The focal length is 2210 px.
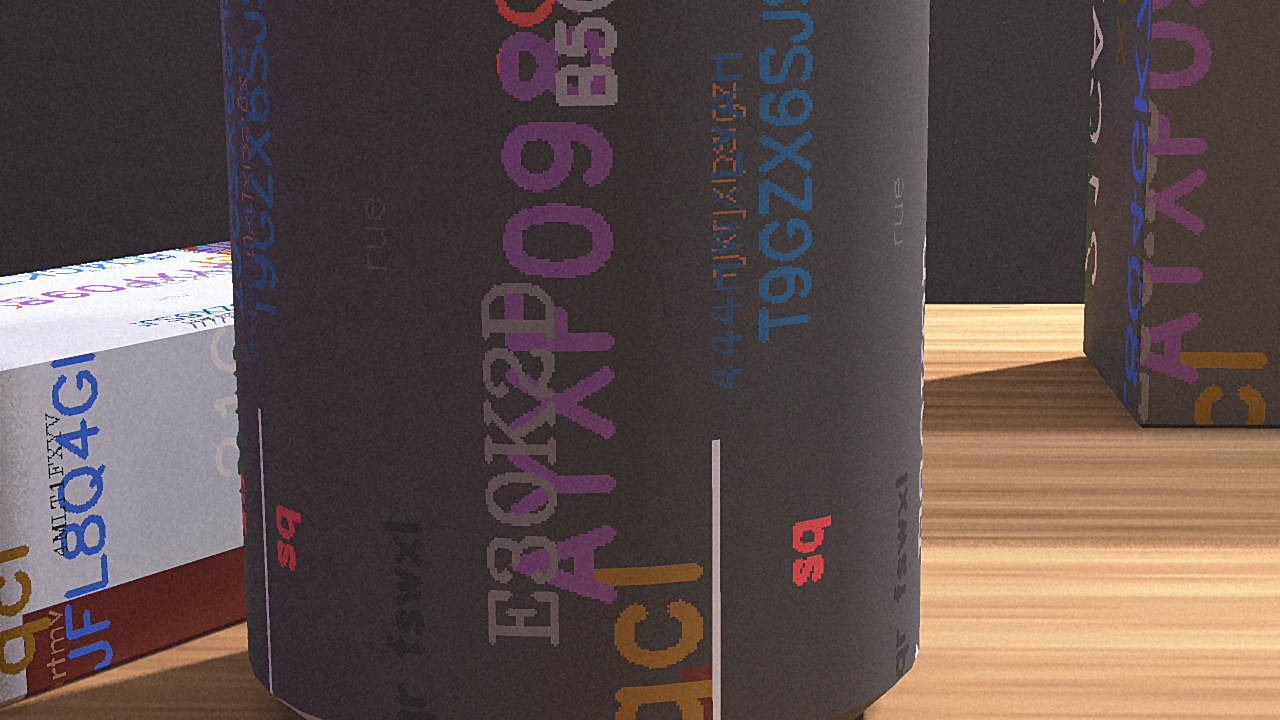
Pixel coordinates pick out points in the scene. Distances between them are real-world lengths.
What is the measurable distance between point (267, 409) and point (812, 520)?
5.4cm

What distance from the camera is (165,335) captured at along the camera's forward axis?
250 millimetres

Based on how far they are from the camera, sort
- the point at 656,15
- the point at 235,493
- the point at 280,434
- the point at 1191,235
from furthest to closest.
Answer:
the point at 1191,235
the point at 235,493
the point at 280,434
the point at 656,15

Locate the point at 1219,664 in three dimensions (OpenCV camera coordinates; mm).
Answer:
(65, 34, 247)

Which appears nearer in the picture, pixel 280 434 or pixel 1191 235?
pixel 280 434

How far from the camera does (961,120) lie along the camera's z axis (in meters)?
0.78

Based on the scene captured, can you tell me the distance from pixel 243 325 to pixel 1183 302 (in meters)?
0.19

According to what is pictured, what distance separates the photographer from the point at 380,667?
0.684 ft

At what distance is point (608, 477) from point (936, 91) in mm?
595

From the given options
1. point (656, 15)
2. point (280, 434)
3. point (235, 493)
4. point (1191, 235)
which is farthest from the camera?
point (1191, 235)

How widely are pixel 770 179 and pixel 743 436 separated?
0.02 metres

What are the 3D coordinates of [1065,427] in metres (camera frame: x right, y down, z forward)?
(0.071, 0.011, 0.366)

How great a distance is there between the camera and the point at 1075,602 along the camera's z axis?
0.27m

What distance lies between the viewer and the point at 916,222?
0.22 metres

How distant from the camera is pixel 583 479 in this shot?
0.655 feet

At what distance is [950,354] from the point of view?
1.414 feet

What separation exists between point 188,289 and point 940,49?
530 mm

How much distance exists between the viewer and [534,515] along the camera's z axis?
20.1 cm

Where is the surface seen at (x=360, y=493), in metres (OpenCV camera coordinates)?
(-0.026, 0.012, 0.206)

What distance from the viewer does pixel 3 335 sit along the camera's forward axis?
24.8cm

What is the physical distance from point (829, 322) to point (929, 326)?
0.850ft

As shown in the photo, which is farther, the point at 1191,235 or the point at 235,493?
the point at 1191,235
